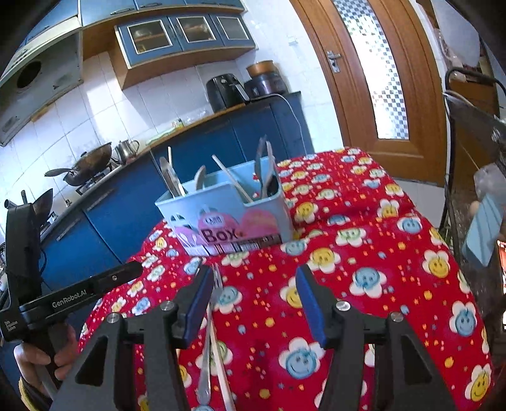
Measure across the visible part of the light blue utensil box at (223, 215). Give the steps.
Actual size ~ 12.7 cm
Endpoints: (212, 173), (234, 252)
Apparent size = sqrt((234 - 212)**2 + (252 - 173)**2) = 82 px
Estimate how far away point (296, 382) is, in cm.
11.2
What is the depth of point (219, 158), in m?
0.957
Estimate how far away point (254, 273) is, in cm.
23.7
